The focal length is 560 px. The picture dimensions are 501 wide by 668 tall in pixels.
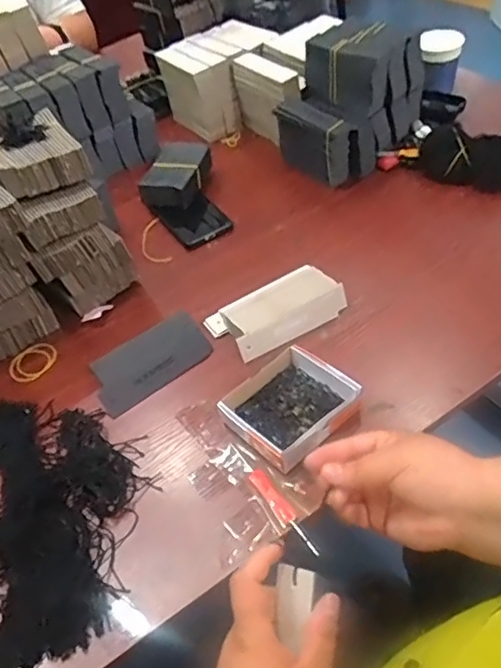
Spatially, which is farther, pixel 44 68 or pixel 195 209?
pixel 44 68

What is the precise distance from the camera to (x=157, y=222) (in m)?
0.868

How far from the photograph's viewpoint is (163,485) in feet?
1.784

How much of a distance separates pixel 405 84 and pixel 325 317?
0.394 meters

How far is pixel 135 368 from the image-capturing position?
0.636 metres

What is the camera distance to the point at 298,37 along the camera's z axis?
3.234 feet

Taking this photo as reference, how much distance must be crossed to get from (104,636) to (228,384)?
27.9 cm

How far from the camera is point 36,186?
65.1 centimetres

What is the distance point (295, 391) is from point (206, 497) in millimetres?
147

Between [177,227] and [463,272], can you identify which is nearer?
[463,272]

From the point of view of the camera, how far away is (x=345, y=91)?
837 mm

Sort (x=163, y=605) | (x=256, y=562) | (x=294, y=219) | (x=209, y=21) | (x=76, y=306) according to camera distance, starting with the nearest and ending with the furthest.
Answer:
(x=256, y=562)
(x=163, y=605)
(x=76, y=306)
(x=294, y=219)
(x=209, y=21)

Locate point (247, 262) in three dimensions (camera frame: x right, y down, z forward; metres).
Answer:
(-0.002, -0.094, 0.783)

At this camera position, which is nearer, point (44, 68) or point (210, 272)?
point (210, 272)

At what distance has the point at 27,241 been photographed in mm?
659

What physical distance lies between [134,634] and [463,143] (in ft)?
2.428

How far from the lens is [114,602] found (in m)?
0.469

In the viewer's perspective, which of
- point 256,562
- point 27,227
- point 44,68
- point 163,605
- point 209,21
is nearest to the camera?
point 256,562

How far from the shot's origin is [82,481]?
1.768ft

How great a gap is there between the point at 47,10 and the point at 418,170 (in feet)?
3.085

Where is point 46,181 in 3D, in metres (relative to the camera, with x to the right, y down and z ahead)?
(-0.219, -0.161, 0.654)

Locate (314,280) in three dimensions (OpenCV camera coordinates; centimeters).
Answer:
(7.8, -6.2, 67.4)

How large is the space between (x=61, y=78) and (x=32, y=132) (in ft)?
0.829
